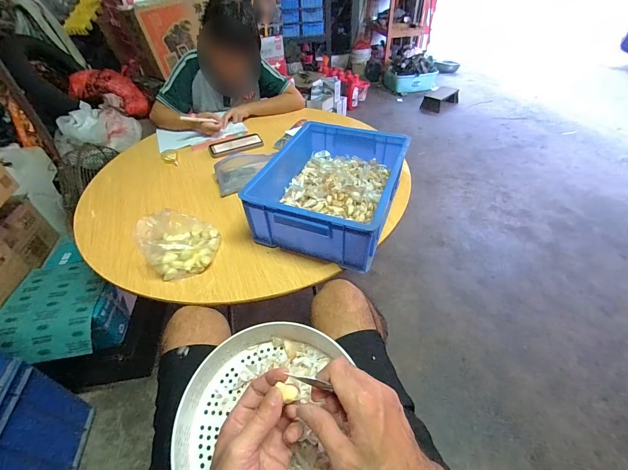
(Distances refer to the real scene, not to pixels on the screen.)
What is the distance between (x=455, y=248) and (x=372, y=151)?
812 millimetres

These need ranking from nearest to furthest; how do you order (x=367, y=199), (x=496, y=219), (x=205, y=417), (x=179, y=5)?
1. (x=205, y=417)
2. (x=367, y=199)
3. (x=179, y=5)
4. (x=496, y=219)

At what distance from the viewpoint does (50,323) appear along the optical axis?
70.6 centimetres

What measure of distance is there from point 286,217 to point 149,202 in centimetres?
44.6

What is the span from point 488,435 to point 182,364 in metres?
0.85

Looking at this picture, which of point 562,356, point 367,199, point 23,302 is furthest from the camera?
point 562,356

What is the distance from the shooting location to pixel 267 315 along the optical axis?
3.369ft

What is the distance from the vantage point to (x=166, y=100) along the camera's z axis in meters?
1.05

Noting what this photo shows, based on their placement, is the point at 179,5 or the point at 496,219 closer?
the point at 179,5

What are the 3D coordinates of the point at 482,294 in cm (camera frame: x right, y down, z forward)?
(65.6, 23.2, 114.2)

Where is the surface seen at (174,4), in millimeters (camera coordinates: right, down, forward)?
(-616, -1022, 1299)

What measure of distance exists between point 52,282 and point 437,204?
163.7cm

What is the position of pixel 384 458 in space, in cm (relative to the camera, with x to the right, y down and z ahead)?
(6.0, 19.2, 25.1)

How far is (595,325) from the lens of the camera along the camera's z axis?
1070 millimetres

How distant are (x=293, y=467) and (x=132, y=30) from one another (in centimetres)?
172.7

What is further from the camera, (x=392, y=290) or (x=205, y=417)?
(x=392, y=290)

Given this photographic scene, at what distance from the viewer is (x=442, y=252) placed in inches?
51.51

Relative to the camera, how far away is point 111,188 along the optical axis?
82.0 cm

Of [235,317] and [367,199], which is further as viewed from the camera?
[235,317]

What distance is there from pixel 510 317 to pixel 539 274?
0.31m

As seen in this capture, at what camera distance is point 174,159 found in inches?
35.64

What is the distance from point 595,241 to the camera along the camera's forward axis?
4.492ft

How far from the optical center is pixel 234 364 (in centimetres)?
44.3
